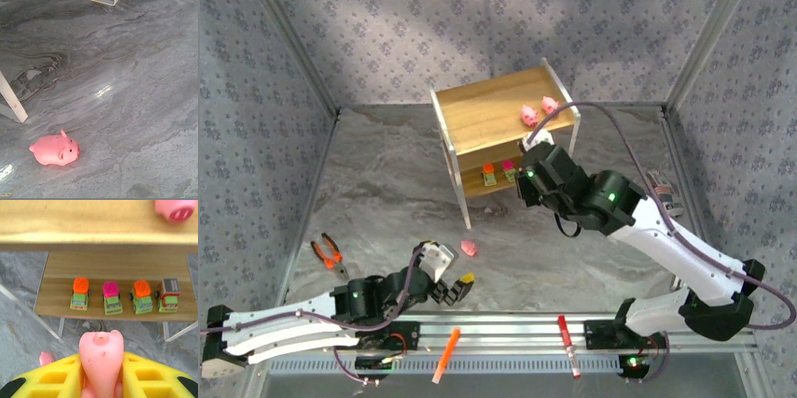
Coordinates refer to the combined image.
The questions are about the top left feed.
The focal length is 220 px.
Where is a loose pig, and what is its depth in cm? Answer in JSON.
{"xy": [55, 150], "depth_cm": 22.0}
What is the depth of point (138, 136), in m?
0.251
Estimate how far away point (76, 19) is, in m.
0.392
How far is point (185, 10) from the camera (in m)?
0.388
